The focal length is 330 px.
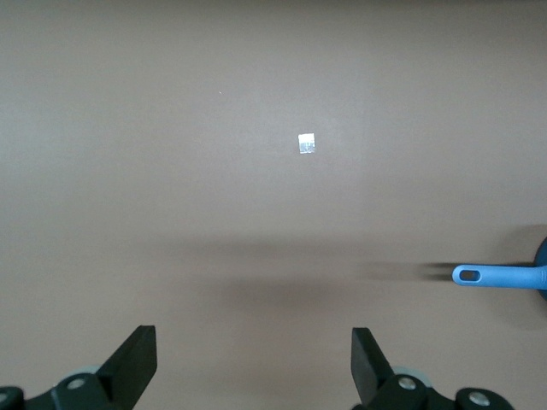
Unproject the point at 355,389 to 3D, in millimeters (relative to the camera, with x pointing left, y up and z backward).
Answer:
(-137, -314, -569)

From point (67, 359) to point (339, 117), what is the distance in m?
0.632

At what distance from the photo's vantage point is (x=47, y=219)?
0.557m

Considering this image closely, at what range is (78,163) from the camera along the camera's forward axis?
1.795ft

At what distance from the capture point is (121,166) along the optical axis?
0.545m

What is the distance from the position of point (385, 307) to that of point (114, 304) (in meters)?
0.467

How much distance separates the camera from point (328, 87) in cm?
52.1

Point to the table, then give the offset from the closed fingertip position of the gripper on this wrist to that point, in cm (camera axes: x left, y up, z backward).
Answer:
(254,342), offset (2.8, -17.0, -40.7)

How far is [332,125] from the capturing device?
0.527 meters

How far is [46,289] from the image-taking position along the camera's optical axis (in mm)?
570

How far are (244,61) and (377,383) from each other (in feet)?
1.671

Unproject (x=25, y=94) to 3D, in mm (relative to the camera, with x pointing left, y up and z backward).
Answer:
(406, 185, -531)

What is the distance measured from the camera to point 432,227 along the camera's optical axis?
541mm

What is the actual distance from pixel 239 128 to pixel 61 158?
302 millimetres

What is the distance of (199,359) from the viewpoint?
0.576 meters
